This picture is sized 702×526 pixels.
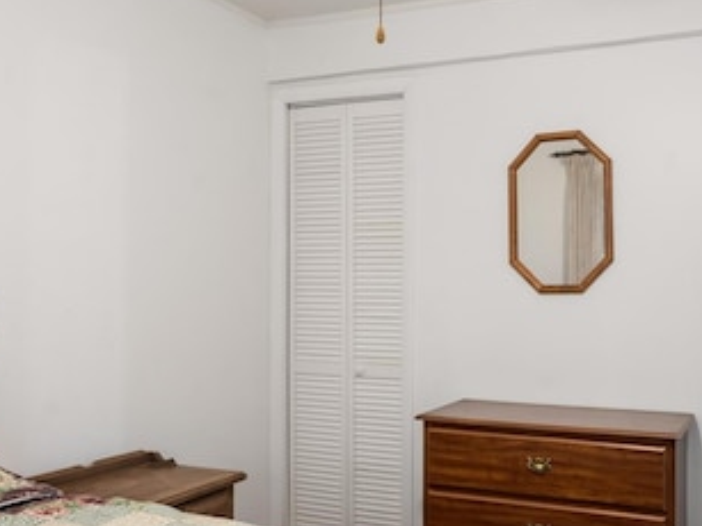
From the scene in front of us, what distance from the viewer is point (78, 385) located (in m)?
2.65

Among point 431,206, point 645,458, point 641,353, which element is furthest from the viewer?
point 431,206

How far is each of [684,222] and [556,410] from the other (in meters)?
0.85

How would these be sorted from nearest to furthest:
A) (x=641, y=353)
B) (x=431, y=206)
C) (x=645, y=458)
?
1. (x=645, y=458)
2. (x=641, y=353)
3. (x=431, y=206)

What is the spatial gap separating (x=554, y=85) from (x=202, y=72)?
1.42 m

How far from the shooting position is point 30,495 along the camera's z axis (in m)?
1.89

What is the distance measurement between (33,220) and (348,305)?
52.8 inches

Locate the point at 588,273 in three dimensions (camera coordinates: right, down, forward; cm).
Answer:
(93, 4, 281)

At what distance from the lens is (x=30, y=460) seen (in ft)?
8.14

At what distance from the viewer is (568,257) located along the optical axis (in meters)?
2.88

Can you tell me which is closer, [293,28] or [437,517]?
[437,517]

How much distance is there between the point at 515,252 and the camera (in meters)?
2.97

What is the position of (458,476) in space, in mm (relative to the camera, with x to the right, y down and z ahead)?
(379, 750, 2567)

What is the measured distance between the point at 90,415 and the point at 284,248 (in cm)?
119

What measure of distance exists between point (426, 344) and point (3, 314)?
1.54 metres

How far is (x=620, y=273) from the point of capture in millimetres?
2761

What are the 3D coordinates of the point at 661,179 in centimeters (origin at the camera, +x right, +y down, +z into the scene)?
(117, -32, 269)

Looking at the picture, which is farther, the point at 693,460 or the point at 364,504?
the point at 364,504

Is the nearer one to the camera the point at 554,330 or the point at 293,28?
the point at 554,330

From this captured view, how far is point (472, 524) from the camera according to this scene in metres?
2.53

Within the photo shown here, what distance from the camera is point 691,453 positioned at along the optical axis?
2.55 metres

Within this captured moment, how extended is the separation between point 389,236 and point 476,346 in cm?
63

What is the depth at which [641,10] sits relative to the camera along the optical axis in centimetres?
271
